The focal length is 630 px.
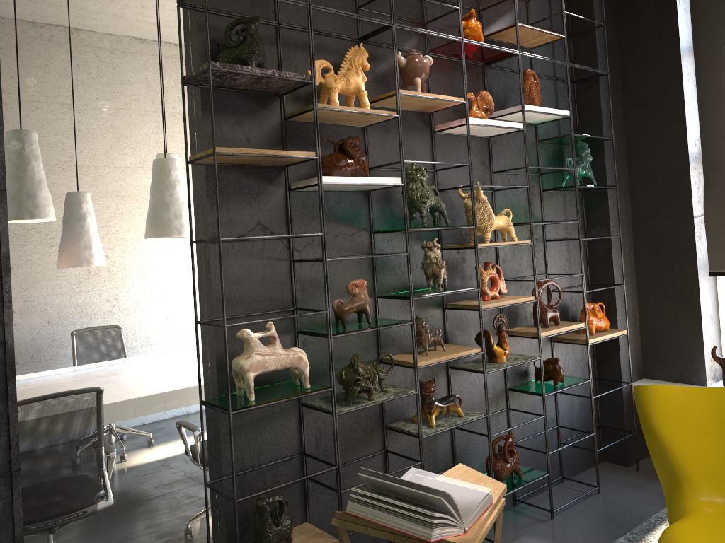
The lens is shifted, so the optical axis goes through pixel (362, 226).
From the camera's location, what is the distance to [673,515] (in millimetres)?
2915

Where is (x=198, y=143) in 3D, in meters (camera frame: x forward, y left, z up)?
(2.74, 0.72, 0.36)

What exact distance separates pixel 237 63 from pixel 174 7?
0.38 m

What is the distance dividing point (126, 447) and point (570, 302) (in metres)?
3.03

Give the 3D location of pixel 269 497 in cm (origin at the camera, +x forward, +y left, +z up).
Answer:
(260, 39, -113)

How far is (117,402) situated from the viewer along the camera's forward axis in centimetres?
247

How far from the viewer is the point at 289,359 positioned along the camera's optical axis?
266cm

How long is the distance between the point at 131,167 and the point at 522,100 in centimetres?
226

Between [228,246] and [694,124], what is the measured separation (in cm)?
338

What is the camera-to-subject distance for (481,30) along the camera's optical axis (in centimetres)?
358

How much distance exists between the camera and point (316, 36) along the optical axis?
311cm

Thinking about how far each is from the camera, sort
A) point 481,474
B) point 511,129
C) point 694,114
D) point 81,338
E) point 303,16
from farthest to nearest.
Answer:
1. point 694,114
2. point 511,129
3. point 303,16
4. point 481,474
5. point 81,338

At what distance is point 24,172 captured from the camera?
2317 millimetres

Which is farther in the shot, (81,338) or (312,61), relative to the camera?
(312,61)

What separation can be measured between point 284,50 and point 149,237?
1094 mm

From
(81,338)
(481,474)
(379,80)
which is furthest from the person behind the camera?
(379,80)

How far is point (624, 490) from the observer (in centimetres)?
397

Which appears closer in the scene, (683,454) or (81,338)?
(81,338)

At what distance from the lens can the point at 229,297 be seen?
2730 mm

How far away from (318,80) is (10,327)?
64.2 inches

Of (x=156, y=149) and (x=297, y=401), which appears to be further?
(x=297, y=401)

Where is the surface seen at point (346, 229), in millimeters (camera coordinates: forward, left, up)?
(3157, 80, -16)

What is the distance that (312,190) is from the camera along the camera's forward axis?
3.03 metres
